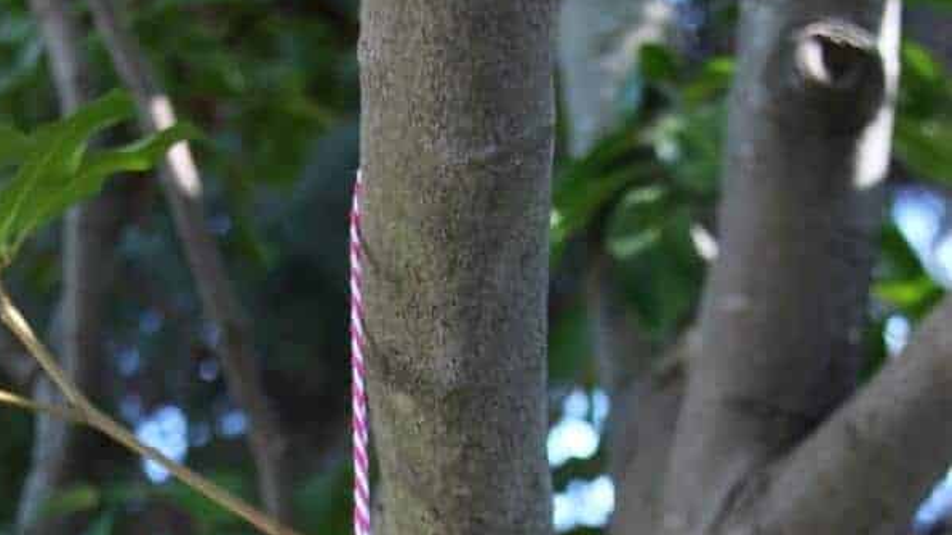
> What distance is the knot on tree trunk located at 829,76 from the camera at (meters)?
approximately 1.12 m
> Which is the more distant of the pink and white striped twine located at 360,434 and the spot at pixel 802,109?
the spot at pixel 802,109
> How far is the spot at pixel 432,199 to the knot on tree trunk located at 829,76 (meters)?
approximately 0.37 m
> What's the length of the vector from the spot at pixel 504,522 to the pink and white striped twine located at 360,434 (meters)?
approximately 0.06 m
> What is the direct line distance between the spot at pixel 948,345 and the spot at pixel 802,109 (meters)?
approximately 0.17 m
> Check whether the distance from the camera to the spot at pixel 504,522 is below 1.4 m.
yes
